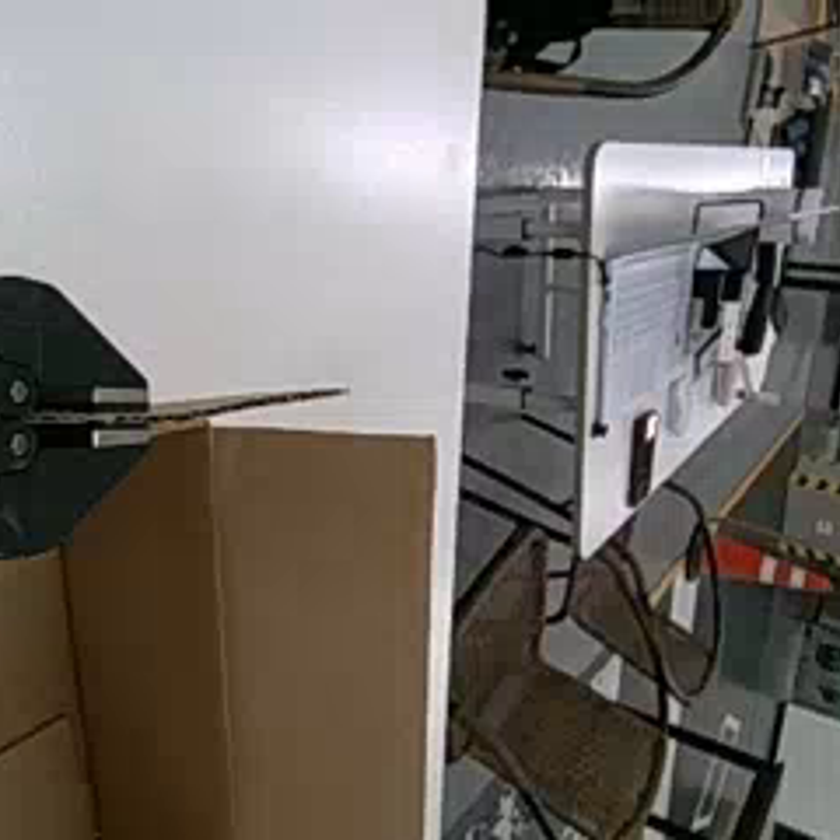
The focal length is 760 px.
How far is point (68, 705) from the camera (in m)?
0.332
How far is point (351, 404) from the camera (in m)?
0.464
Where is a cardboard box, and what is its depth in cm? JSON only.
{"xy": [246, 561], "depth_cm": 27.8}
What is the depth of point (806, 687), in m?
8.169
